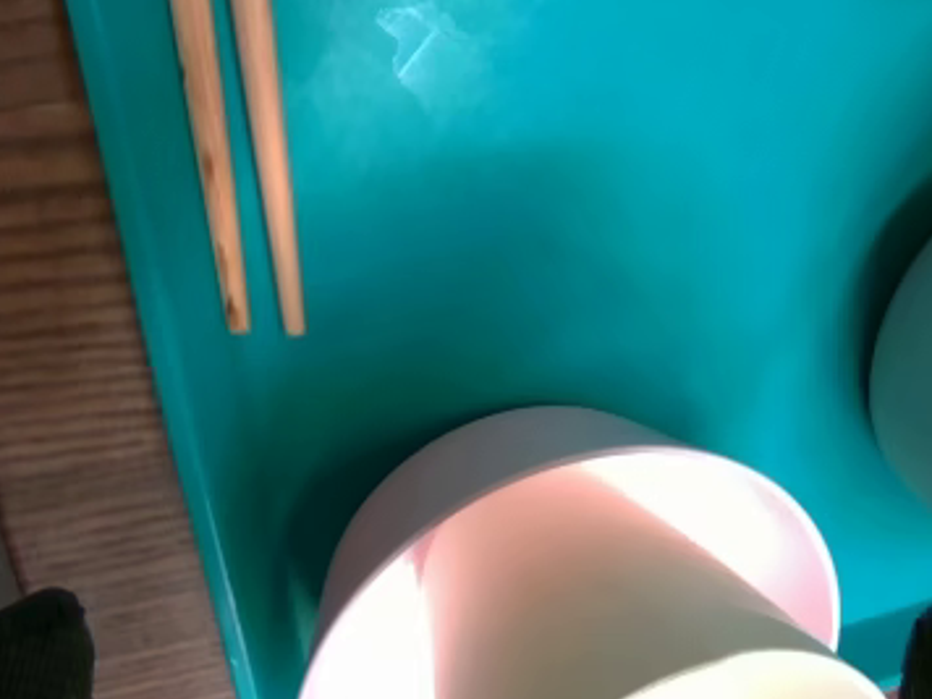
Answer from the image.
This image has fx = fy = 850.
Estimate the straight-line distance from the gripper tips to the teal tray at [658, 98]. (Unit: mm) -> 130 millimeters.
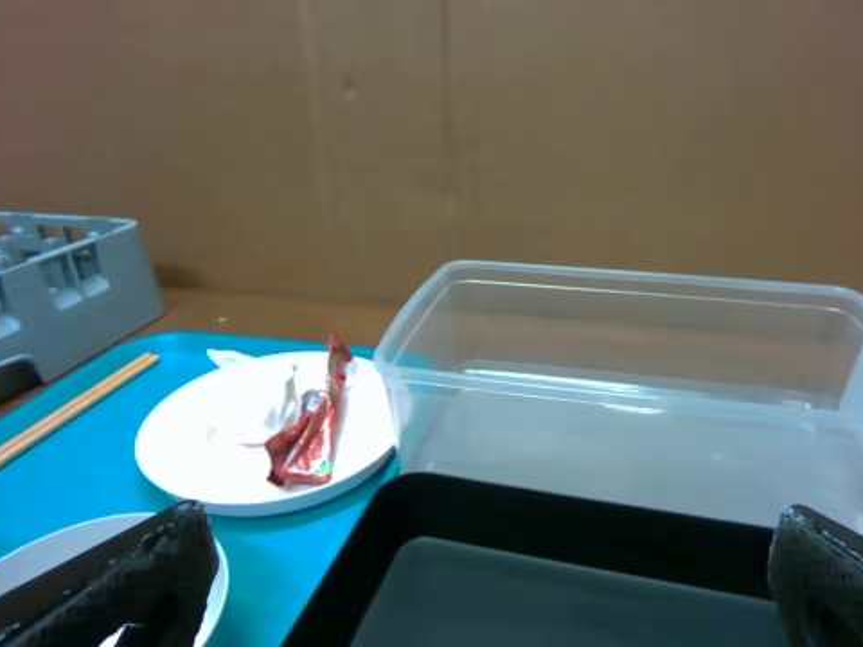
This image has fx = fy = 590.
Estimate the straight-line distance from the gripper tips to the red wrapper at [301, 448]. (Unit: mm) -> 321 millimeters.
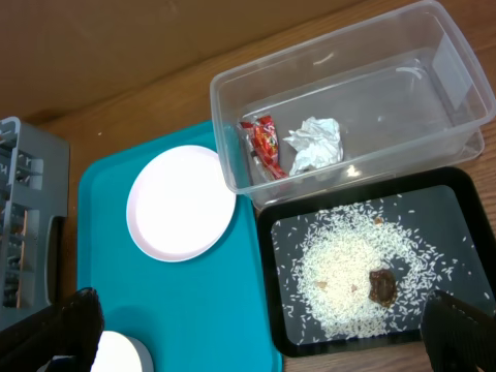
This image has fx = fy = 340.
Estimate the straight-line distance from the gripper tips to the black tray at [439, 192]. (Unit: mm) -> 409 millimeters.
